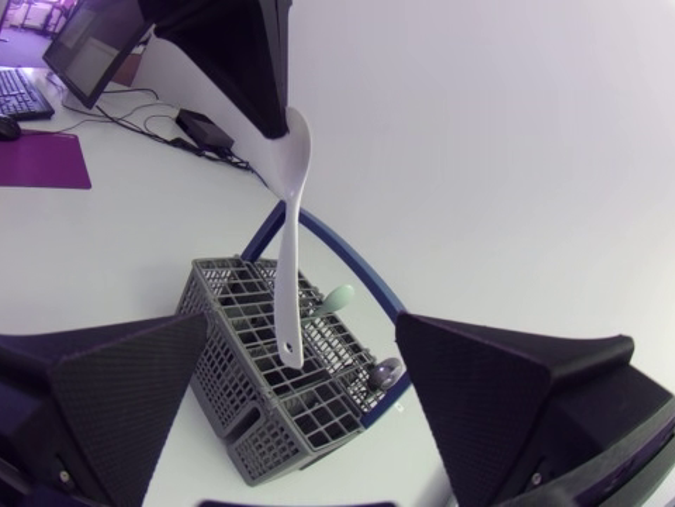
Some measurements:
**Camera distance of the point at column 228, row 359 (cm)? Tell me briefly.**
That's 26.3 centimeters.

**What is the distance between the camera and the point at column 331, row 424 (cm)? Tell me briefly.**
23.4 centimeters from the camera.

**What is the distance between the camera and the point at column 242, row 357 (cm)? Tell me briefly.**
Estimated at 24.3 centimeters.

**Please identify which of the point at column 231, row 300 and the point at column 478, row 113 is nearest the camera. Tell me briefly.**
It looks like the point at column 231, row 300 is nearer.

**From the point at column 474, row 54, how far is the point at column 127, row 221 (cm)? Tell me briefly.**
Best guess: 82.0 centimeters.

